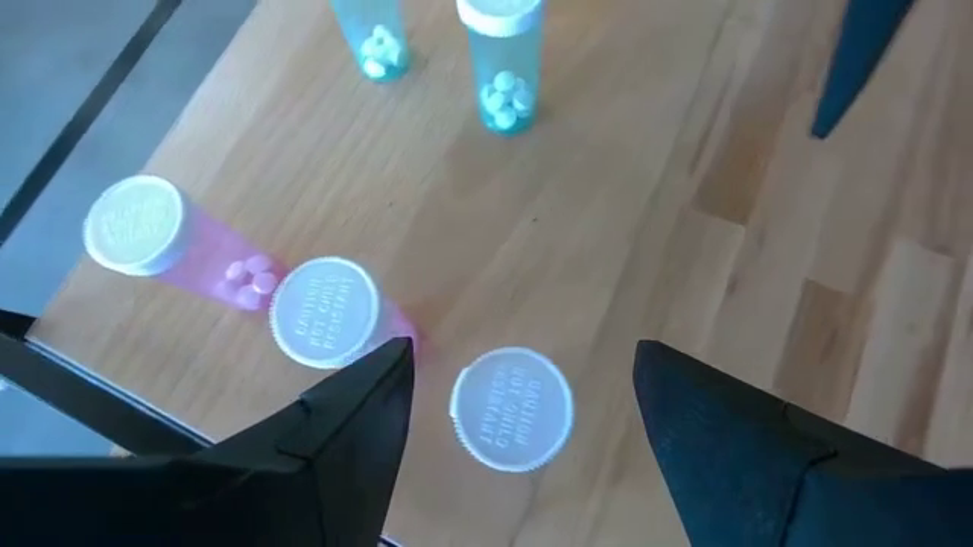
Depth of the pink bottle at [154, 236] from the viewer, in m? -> 0.127 m.
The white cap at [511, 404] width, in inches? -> 1.0 in.
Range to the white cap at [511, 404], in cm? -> 10.7 cm.
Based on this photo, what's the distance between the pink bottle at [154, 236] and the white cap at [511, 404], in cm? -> 10.1 cm.
